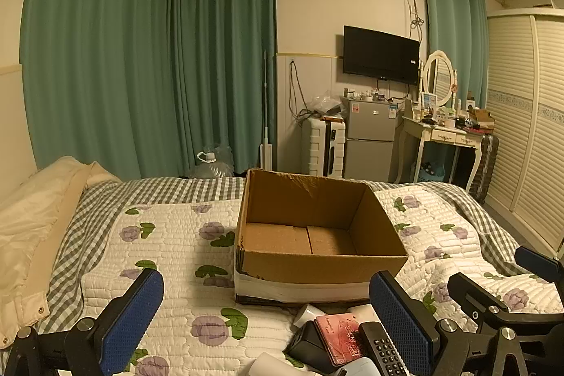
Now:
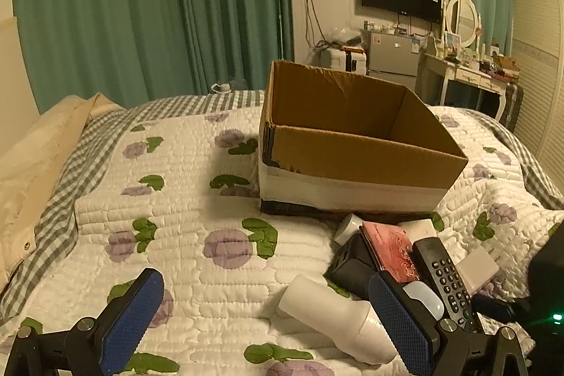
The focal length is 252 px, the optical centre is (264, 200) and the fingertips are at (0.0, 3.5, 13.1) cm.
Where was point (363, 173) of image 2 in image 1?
[314, 278]
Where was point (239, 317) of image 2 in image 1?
out of view
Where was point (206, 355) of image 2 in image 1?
out of view
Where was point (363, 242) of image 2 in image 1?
[315, 331]
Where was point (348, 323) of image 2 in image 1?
out of view
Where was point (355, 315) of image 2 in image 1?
out of view
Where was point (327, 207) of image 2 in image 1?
[287, 301]
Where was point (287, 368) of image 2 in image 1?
out of view
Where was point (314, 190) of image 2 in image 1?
[276, 290]
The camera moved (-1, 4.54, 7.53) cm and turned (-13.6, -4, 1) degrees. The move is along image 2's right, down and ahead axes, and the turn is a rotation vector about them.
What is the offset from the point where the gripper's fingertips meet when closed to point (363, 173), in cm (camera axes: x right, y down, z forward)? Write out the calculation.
Match in image 1: (314, 278)
Lens distortion: too large to triangulate
Depth: about 21.1 cm
Right of the camera: about 8.8 cm
Down from the camera: about -2.4 cm
Offset = (right, down, depth) - fingertips = (8.8, -2.4, 21.1) - (0.0, 3.5, 13.1) = (8.8, -5.9, 8.0) cm
Between the fingers? no
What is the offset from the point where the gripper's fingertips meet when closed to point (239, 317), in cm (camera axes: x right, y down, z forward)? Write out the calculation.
Match in image 1: out of view, so can't triangulate
Depth: about 18.7 cm
Right of the camera: about -2.0 cm
Down from the camera: about 9.4 cm
Offset = (right, down, depth) - fingertips = (-2.0, 9.4, 18.7) - (0.0, 3.5, 13.1) = (-2.0, 5.9, 5.6) cm
Between the fingers? no
